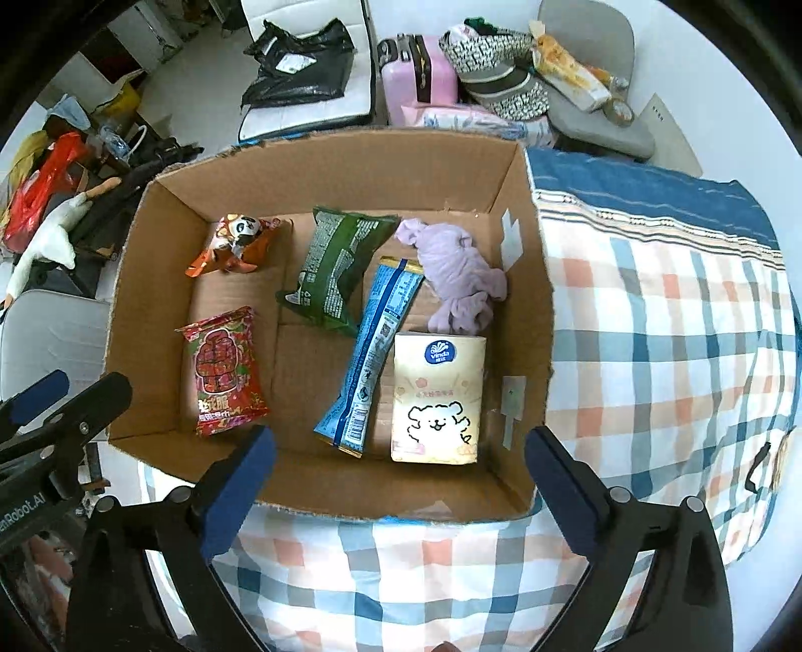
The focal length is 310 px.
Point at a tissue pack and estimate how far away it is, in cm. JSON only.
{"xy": [439, 398], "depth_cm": 20.3}
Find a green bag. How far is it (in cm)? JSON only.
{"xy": [336, 265], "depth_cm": 23.0}
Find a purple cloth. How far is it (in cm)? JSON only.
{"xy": [459, 275], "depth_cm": 22.8}
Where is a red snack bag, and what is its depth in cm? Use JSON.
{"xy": [221, 372], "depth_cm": 24.4}
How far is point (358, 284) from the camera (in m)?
0.27
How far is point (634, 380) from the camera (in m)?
0.24
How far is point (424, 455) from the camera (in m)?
0.21
